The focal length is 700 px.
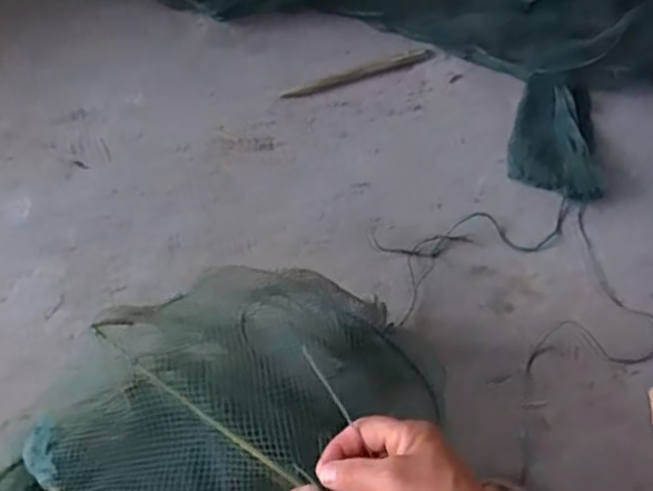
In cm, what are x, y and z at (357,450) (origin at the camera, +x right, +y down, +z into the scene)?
(2.1, 13.5, 45.9)

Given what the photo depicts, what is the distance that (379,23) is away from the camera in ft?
3.16

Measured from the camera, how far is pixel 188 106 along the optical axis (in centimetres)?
88.1

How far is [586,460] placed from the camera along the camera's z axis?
0.71m

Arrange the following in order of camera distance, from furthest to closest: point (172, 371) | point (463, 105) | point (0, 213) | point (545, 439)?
point (463, 105)
point (0, 213)
point (545, 439)
point (172, 371)

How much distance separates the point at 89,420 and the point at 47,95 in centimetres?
48.6

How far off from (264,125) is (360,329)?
14.12 inches

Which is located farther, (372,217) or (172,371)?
(372,217)

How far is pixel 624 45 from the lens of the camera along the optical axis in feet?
2.98

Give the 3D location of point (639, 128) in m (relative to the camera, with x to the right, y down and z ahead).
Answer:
(0.394, -0.147, 0.877)

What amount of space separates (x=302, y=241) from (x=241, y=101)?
0.21m

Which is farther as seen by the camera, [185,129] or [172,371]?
[185,129]

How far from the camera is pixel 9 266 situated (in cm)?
77.0

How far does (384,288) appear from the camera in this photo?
77.4 centimetres

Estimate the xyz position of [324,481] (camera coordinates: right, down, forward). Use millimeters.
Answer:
(-1, 150, 445)

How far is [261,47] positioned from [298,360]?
0.48m

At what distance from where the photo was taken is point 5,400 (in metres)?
0.70

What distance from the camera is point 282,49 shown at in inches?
37.10

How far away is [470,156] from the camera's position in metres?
0.86

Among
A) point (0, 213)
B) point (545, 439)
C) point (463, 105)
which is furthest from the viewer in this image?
point (463, 105)

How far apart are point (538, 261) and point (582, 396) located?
0.16m

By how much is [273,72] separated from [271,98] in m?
0.06

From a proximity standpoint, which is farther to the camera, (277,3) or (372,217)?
(277,3)
